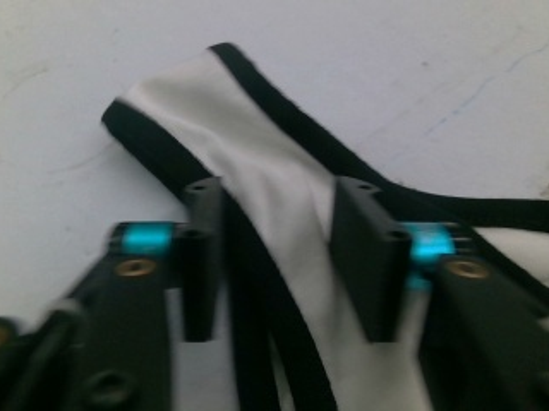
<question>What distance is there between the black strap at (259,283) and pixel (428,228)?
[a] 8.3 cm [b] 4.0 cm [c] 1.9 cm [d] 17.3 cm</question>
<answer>[b]</answer>
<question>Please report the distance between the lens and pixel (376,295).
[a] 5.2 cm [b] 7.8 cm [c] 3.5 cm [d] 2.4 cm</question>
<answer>[b]</answer>
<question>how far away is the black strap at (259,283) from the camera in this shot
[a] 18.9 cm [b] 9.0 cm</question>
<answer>[b]</answer>
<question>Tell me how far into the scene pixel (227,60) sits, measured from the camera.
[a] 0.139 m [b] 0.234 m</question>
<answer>[a]</answer>
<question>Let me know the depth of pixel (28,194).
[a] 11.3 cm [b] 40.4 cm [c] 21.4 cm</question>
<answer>[a]</answer>
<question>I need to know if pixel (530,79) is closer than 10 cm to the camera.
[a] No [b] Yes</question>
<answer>[a]</answer>
